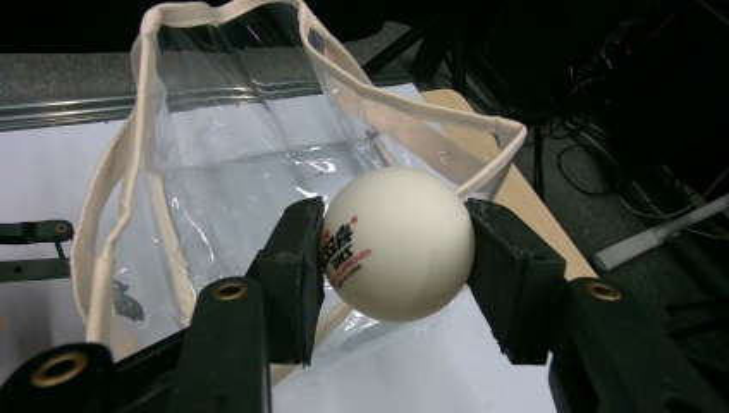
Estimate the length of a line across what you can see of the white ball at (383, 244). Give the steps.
Real span ≈ 3.6 cm
Edges: (322, 244), (473, 244)
Span in the image = 473 − 322 = 151 px
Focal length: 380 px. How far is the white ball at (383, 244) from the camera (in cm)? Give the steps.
Distance = focal length × real span / span in the image = 380 × 3.6 / 151 = 9.1 cm
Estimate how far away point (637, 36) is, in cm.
145.9
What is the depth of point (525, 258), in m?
0.071
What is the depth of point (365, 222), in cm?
8.6
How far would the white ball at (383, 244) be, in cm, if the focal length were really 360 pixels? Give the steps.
Distance = focal length × real span / span in the image = 360 × 3.6 / 151 = 8.6 cm
